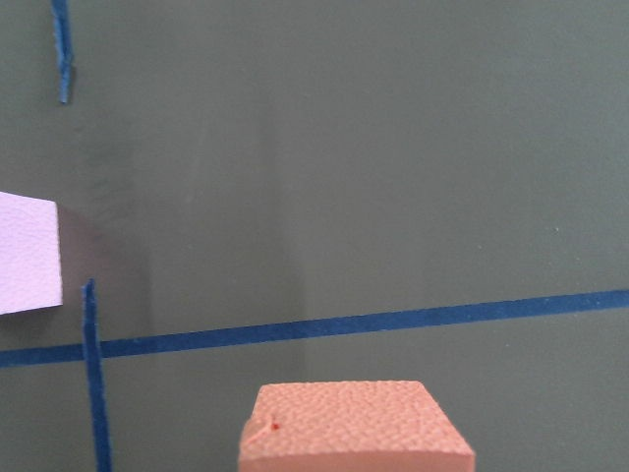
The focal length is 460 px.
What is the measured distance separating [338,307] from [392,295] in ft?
0.102

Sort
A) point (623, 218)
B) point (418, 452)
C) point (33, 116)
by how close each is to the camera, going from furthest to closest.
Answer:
point (33, 116), point (623, 218), point (418, 452)

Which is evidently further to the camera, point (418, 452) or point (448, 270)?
point (448, 270)

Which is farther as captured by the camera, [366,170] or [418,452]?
[366,170]

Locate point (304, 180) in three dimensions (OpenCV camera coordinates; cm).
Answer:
(-0.6, -3.3, 26.2)

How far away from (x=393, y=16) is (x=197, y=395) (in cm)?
24.5

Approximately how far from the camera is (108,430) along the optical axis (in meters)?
0.262

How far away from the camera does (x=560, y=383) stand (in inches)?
9.80

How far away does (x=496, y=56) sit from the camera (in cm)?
25.8

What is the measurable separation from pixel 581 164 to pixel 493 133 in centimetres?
5.1

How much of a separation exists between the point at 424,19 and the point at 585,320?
191 millimetres

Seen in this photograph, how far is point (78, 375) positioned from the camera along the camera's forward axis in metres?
0.264

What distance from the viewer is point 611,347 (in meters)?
0.248

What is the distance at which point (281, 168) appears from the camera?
26.3cm

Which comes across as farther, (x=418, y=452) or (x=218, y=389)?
(x=218, y=389)

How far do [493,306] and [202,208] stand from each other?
17.3 centimetres

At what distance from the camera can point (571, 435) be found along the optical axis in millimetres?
248

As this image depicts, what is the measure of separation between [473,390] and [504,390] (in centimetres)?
1.7

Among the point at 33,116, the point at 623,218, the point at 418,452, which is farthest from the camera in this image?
the point at 33,116

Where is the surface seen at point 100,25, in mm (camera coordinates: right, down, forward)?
(-128, -127, 272)

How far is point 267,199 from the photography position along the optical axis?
0.263m

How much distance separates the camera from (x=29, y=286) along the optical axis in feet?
0.792

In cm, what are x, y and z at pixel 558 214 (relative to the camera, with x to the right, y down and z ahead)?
(13.5, -1.3, 25.3)
